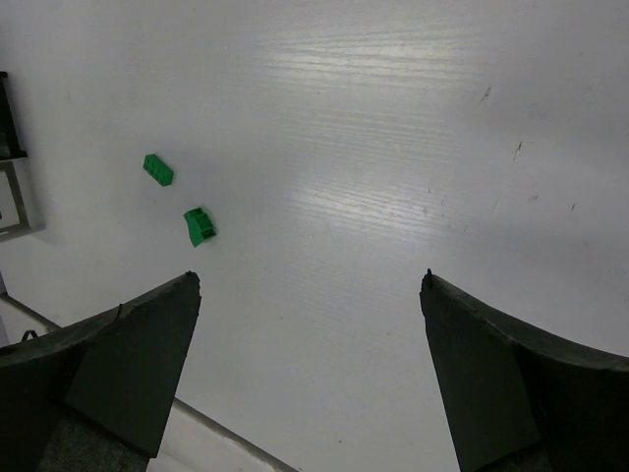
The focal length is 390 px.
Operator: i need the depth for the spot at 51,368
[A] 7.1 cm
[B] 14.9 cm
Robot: [A]
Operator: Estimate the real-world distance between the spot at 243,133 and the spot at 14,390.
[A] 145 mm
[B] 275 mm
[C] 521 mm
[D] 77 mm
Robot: [B]
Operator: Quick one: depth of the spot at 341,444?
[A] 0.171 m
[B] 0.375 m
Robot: [B]
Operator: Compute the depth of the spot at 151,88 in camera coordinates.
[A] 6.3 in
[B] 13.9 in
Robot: [B]
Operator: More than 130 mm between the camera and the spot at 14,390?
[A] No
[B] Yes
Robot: [A]
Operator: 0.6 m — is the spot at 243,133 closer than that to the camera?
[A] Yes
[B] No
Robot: [A]
